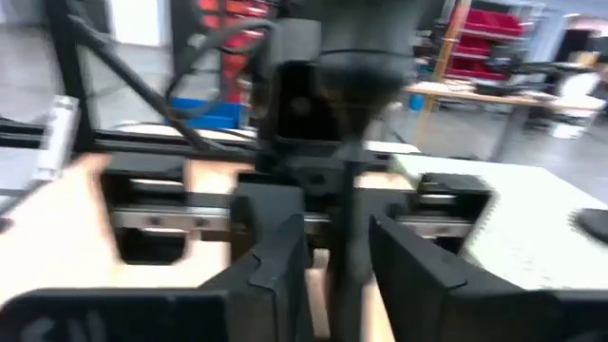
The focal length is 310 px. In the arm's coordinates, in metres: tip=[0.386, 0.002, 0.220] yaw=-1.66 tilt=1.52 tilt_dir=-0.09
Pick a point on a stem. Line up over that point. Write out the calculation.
Stem: pixel (351, 237)
Going straight down, the gripper lands at: (333, 246)
Gap right in the image ≈ 0.006 m
Gap up in the image ≈ 0.004 m
Image right, in the arm's axes = (cos(yaw), sin(yaw)) = (cos(-1.66), sin(-1.66)) = (-0.089, -0.996)
Image up, in the arm's axes = (-sin(yaw), cos(yaw)) = (0.996, -0.089)
Move = gap right * image right + gap up * image up = 0.006 * (-0.089, -0.996) + 0.004 * (0.996, -0.089) = (0.003, -0.006) m
Target = tip + move = (0.386, 0.002) + (0.003, -0.006) = (0.389, -0.004) m
Distance to move = sqrt(0.003^2 + (-0.006)^2) = 0.007 m
Lined up already (within 0.02 m)? 0.007 < 0.02, so yes
